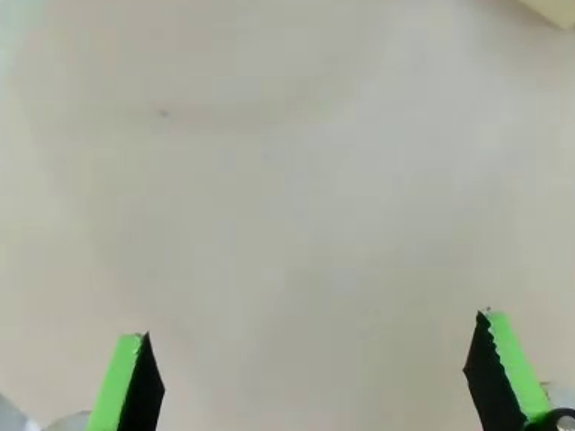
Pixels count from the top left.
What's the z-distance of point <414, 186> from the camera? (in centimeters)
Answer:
38.0 cm
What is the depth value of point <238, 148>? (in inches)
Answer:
16.1 in
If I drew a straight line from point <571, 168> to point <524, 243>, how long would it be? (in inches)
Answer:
2.5 in
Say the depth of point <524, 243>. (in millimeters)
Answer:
363 mm
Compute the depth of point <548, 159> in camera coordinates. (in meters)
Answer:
0.356 m
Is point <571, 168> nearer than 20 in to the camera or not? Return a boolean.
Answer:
true
